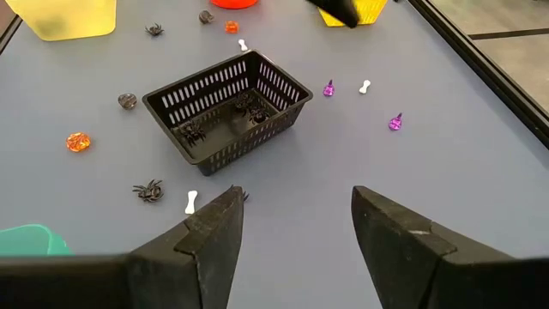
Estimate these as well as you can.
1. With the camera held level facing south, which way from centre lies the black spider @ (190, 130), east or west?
east
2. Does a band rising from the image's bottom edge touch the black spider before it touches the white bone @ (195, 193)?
no
